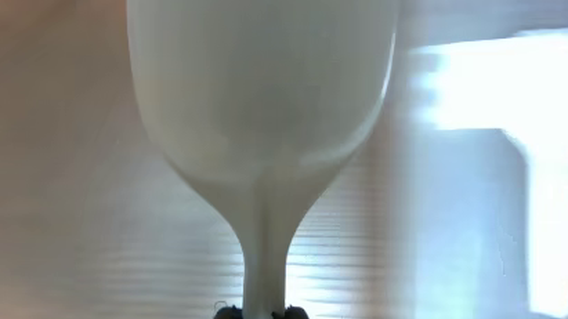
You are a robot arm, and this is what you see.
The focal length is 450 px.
The depth of the point at x=159, y=286 is 25.9 cm.
The point at x=143, y=162 sits 23.8 cm from the camera.
Measured from the camera, the point at x=221, y=289 is 26.4 cm away.
